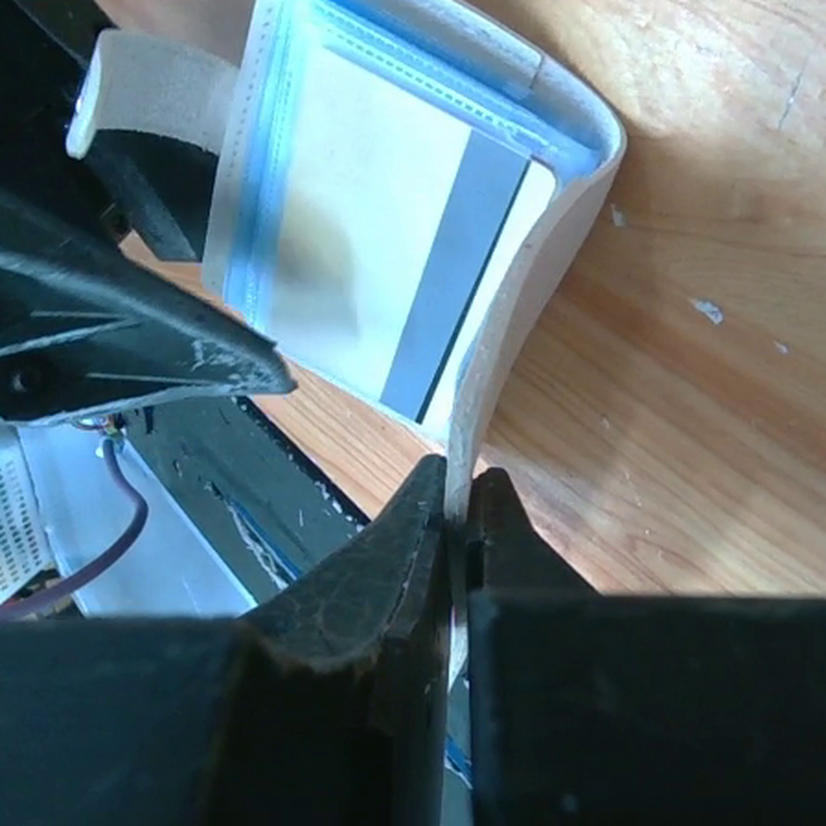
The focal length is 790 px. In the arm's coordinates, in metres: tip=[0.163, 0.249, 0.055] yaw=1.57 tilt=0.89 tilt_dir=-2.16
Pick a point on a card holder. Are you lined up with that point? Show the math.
Card holder: at (414, 144)
Going straight down, the gripper lands at: (607, 405)
Error right in the picture ≈ -0.027 m
Error up in the picture ≈ 0.056 m
Picture right, in the arm's axes = (cos(yaw), sin(yaw)) = (cos(1.57), sin(1.57)) = (0.001, 1.000)
Picture up, in the arm's axes = (-sin(yaw), cos(yaw)) = (-1.000, 0.001)
Move = error right × picture right + error up × picture up = -0.027 × (0.001, 1.000) + 0.056 × (-1.000, 0.001) = (-0.056, -0.027) m
Goal = tip + move = (0.163, 0.249) + (-0.056, -0.027) = (0.107, 0.222) m
Distance to move = √((-0.056)² + (-0.027)²) = 0.062 m
Lined up (within 0.02 m)? 0.062 ≥ 0.02, so no
